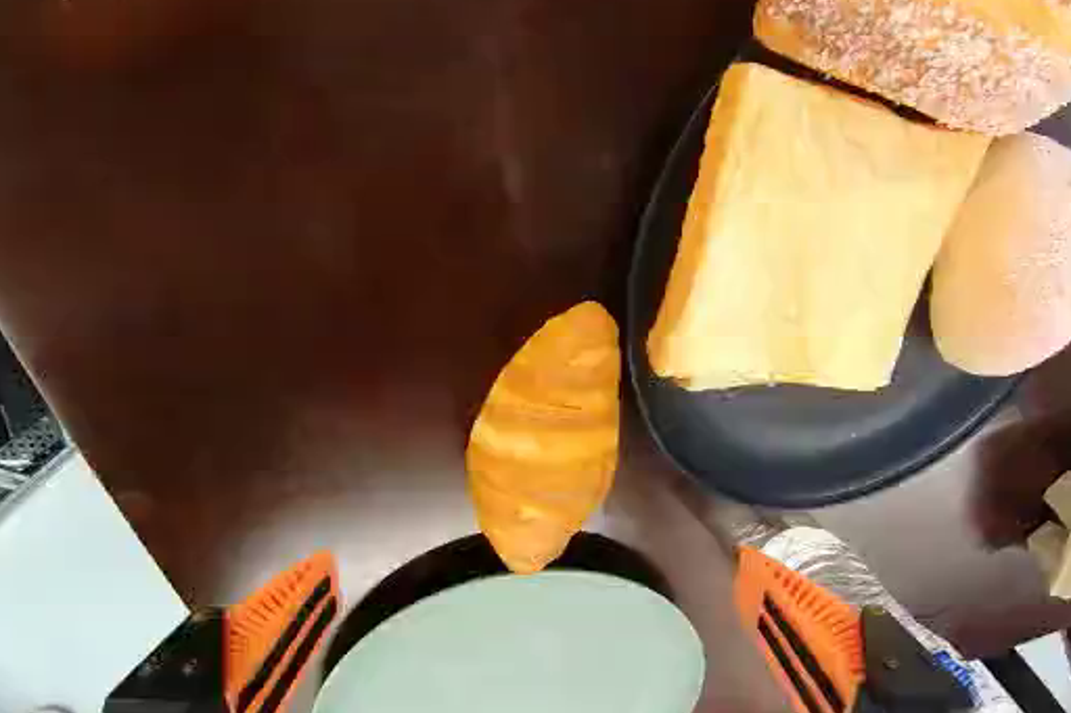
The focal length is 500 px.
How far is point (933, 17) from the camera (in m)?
0.134
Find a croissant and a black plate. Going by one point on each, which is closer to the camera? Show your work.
Croissant: at (544, 429), depth ~ 20.9 cm
Black plate: at (777, 446), depth ~ 27.9 cm
Comparison: 20.9 < 27.9
Closer: croissant
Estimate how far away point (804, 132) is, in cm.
17.1
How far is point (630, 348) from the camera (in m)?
0.218
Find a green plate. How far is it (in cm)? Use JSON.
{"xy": [511, 695], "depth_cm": 33.7}
